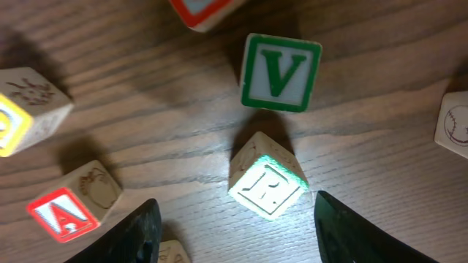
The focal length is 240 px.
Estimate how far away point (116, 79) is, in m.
0.130
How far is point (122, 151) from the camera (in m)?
0.146
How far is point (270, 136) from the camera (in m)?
0.140
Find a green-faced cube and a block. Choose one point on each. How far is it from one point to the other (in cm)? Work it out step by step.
Green-faced cube: pixel (268, 183), depth ≈ 11.5 cm
Block: pixel (70, 209), depth ≈ 12.5 cm
Gap in the image plane ≈ 10.5 cm
Depth gap = 12.5 − 11.5 = 1.0 cm
Straight-line distance = √(gap in the image plane² + depth gap²) = √(10.5² + 1.0²) = 10.5 cm
